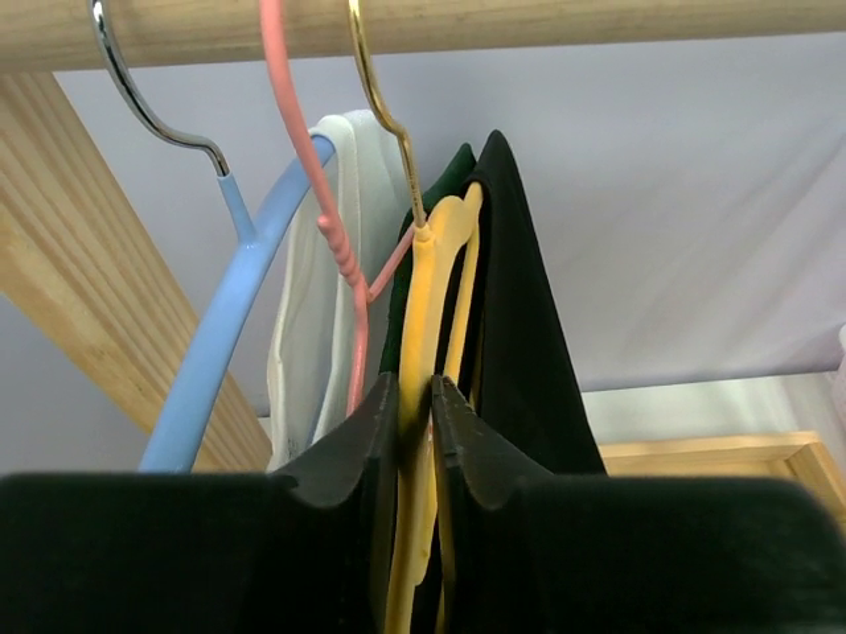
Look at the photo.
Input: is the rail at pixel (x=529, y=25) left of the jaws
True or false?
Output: False.
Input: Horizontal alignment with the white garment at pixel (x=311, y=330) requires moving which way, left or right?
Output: left
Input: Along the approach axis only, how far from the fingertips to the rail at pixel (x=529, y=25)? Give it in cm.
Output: 2.4
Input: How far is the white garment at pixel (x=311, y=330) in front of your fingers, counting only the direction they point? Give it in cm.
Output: 5.6
